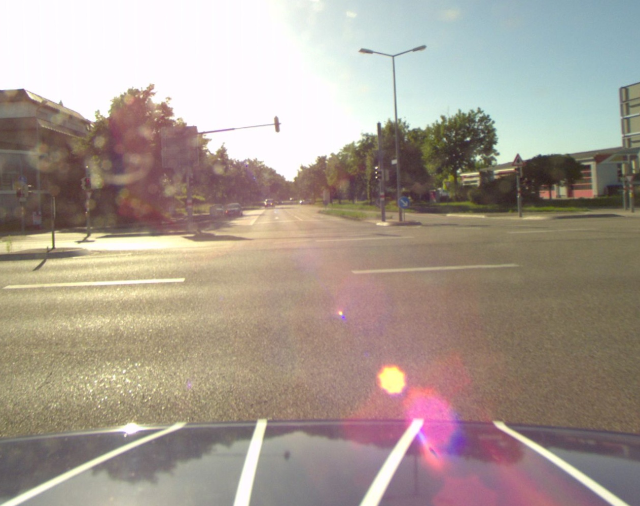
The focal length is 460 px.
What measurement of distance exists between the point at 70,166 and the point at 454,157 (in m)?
41.0

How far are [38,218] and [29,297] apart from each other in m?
26.9

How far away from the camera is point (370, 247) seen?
13.1 metres

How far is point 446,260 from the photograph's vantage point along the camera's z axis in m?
10.6

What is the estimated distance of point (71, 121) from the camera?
46242 mm

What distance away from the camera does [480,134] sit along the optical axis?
5115cm

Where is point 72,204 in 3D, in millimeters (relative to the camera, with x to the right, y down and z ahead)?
(-24664, -4723, 42842)

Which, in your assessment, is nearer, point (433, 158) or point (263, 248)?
point (263, 248)

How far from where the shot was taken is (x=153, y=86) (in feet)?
134

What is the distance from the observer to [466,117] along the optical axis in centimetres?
5272

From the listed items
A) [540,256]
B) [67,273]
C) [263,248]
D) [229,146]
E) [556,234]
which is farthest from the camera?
[229,146]

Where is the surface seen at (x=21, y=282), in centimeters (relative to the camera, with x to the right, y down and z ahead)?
(-574, 59, 836)

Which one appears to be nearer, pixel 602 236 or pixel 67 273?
pixel 67 273

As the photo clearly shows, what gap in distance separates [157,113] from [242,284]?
37237 mm

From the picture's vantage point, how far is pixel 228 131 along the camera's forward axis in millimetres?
24048

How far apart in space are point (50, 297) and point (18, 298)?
0.52 meters

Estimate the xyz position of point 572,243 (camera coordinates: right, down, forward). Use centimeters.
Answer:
(632, -32, 1281)

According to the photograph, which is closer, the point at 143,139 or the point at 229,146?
the point at 143,139

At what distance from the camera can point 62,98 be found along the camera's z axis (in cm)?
5403

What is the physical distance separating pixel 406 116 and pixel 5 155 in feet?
202

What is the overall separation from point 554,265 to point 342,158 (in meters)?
63.5

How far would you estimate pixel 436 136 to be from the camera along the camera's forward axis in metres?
54.6

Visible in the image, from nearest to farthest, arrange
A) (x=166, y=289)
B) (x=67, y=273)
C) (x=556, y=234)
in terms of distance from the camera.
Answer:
1. (x=166, y=289)
2. (x=67, y=273)
3. (x=556, y=234)
